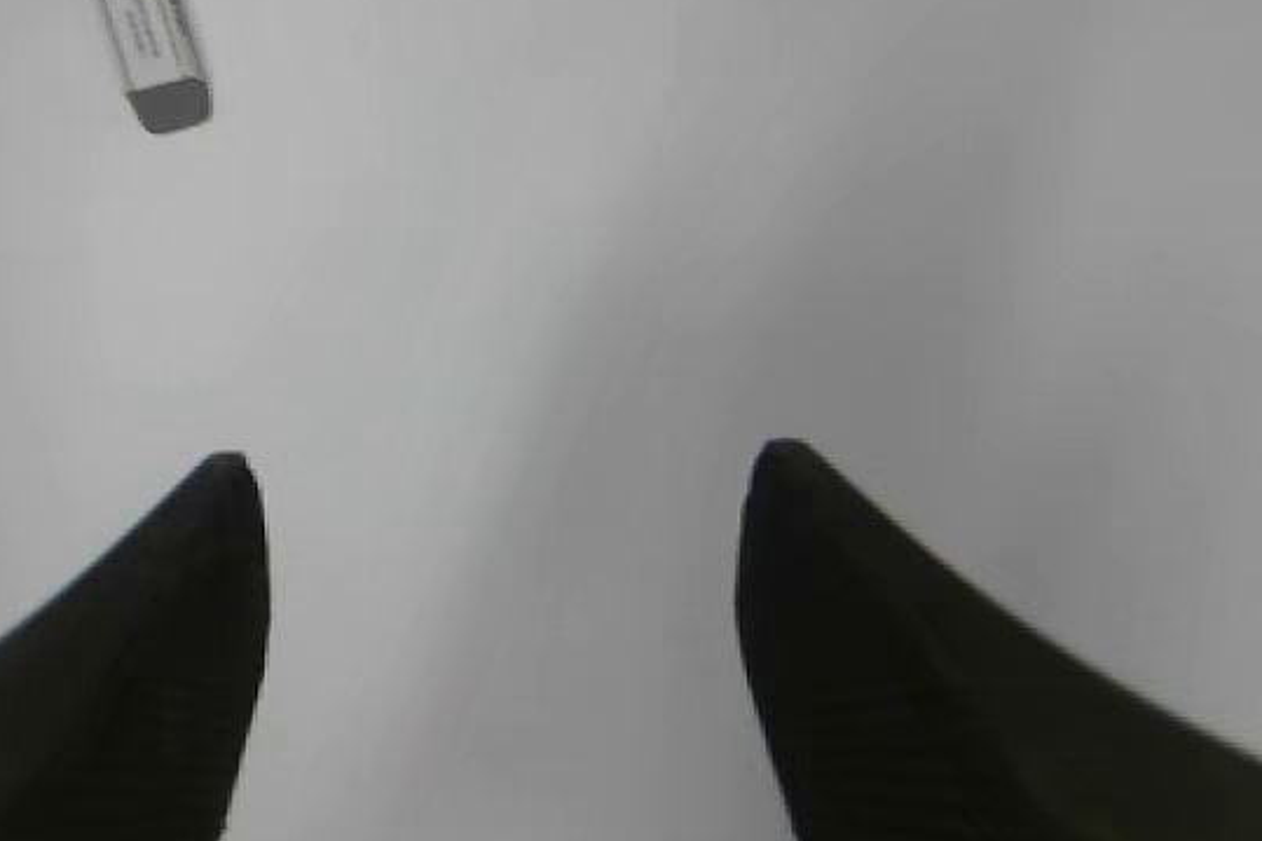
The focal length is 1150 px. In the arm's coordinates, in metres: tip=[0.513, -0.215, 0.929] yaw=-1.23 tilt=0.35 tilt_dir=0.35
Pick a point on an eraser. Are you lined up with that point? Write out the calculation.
Eraser: pixel (167, 87)
Going straight down, the gripper lands at: (495, 361)
Gap right in the image ≈ -0.072 m
Gap up in the image ≈ 0.061 m
Image right, in the arm's axes = (cos(yaw), sin(yaw)) = (cos(-1.23), sin(-1.23)) = (0.334, -0.942)
Image up, in the arm's axes = (-sin(yaw), cos(yaw)) = (0.942, 0.334)
Move = gap right * image right + gap up * image up = -0.072 * (0.334, -0.942) + 0.061 * (0.942, 0.334) = (0.033, 0.088) m
New position = tip + move = (0.513, -0.215) + (0.033, 0.088) = (0.546, -0.127) m
Distance to move = sqrt(0.033^2 + 0.088^2) = 0.094 m
Lined up (within 0.02 m)? 0.094 >= 0.02, so no
